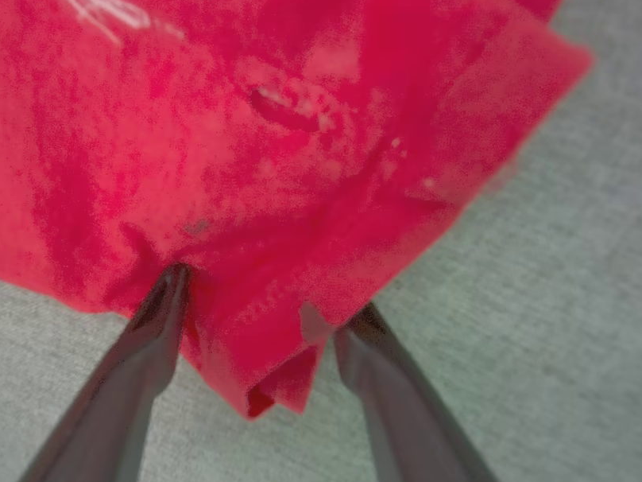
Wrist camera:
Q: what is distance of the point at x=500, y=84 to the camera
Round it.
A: 0.07 m
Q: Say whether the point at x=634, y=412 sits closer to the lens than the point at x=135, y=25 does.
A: No
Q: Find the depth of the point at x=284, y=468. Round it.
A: 0.10 m
